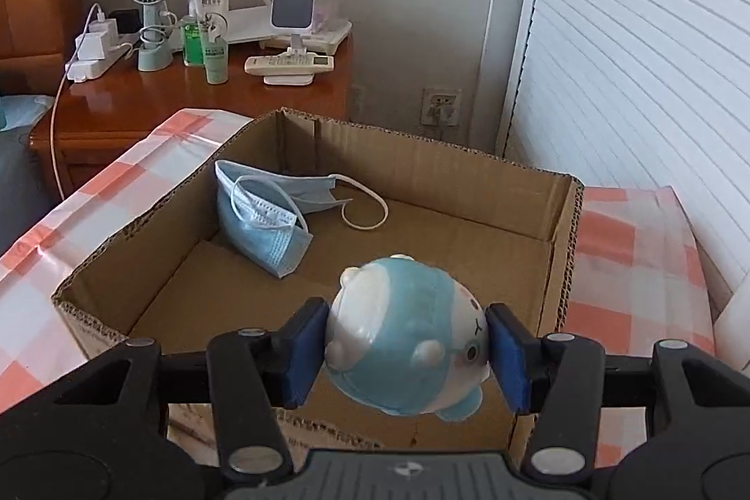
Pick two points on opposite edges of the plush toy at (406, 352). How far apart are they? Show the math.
Actual span ≈ 3.8 cm
Edges: (388, 412), (432, 268)
Span in the image = sqrt((432 - 388)^2 + (412 - 268)^2) = 151 px
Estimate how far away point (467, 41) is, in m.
1.023
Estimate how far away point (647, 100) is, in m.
0.540
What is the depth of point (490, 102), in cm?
108.8
